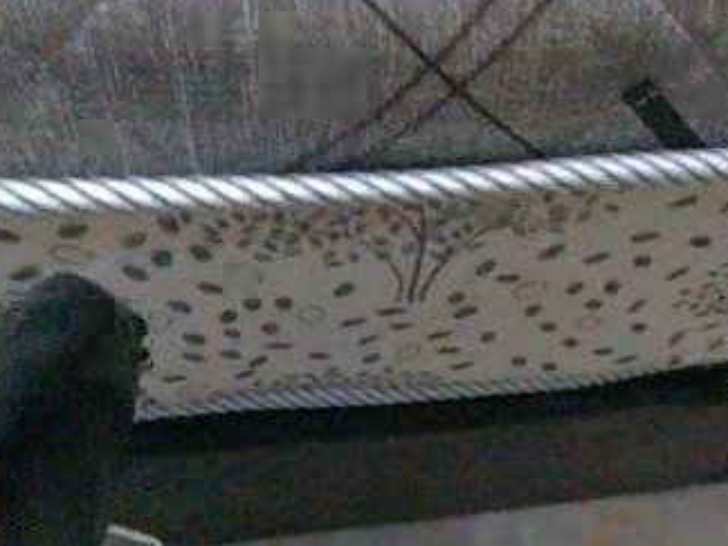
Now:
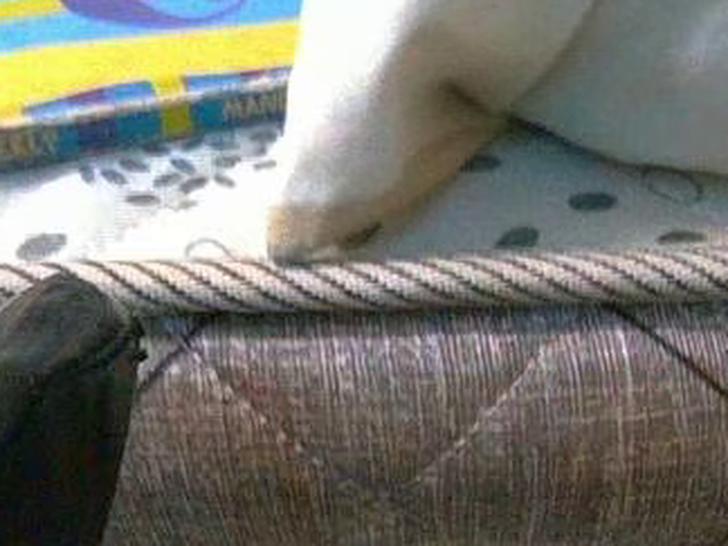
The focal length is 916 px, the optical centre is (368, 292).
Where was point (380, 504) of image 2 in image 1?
[42, 76]
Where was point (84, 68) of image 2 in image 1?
out of view
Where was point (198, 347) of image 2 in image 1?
out of view
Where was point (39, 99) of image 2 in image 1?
out of view
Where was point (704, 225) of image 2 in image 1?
out of view
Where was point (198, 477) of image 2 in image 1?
out of view
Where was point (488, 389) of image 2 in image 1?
out of view
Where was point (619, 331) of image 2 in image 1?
out of view
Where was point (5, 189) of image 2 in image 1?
out of view
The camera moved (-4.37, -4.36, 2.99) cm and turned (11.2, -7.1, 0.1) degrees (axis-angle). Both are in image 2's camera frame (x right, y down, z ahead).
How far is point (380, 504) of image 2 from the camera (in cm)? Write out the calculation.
In image 1: (42, 76)
Lens distortion: small
Without the rotation = (42, 76) rotated by (-11.2, 7.1, -0.1) degrees = (172, 264)
Parallax in y = 264 - 504 = -240 px
Pixels from centre = 264 - 292 = -28 px
Depth = (focal length * move down - pixels from centre * move ahead) / parallax = (916 * (-4.36) - (-28) * 2.99) / (-240) = (-3993.76 - (-83.72)) / (-240) = -3910.04 / (-240) = 16.3 cm
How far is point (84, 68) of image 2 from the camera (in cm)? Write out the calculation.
In image 1: out of view, so can't triangulate
Estimated depth ~ 17.5 cm
